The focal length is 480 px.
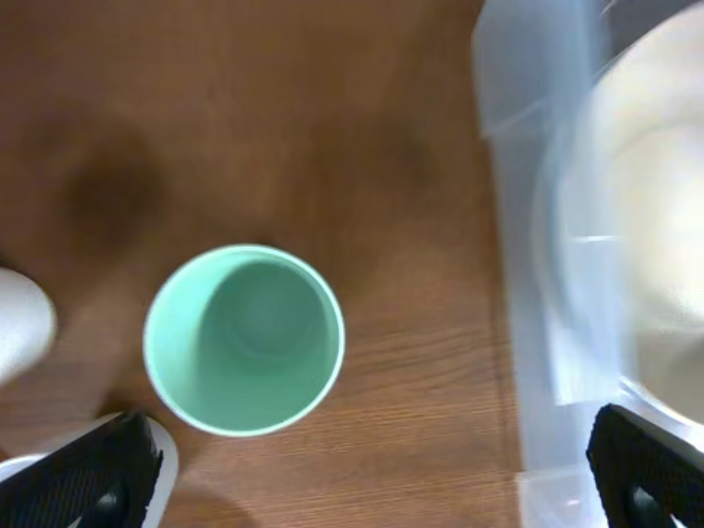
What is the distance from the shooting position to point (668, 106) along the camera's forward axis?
248mm

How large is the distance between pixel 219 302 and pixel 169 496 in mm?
116

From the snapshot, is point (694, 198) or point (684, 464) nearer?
point (684, 464)

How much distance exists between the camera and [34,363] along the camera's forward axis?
0.892 feet

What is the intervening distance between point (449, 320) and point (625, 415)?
0.20 m

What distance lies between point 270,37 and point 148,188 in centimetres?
11.1

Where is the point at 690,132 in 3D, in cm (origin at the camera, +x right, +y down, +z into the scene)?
(19.0, -7.4, 25.5)

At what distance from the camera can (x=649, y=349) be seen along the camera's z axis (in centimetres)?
25.7

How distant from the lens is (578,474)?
28.6 centimetres

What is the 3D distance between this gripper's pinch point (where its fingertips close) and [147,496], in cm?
4.6

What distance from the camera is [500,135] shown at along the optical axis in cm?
28.2

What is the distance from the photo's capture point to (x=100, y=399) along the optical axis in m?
0.28

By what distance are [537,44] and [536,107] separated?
1.50 inches

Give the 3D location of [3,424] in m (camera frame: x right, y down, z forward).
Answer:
(-0.195, 0.090, 0.275)

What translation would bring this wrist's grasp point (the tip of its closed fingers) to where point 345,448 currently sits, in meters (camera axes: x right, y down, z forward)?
(-0.008, 0.075, 0.187)

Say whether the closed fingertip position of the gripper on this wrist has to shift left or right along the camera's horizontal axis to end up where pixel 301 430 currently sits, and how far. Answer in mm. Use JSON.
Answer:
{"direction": "left", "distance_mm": 34}

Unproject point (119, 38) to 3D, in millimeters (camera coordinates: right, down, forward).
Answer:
(-131, -127, 275)

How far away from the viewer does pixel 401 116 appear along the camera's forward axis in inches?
11.04

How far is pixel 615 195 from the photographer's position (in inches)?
10.20

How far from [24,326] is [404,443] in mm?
210

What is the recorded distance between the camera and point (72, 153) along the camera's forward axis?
27.5 cm

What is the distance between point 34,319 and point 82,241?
4.9 cm

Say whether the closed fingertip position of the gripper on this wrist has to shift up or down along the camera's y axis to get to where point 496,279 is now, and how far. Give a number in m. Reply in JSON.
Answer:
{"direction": "up", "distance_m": 0.025}

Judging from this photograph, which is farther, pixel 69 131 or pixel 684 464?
pixel 69 131
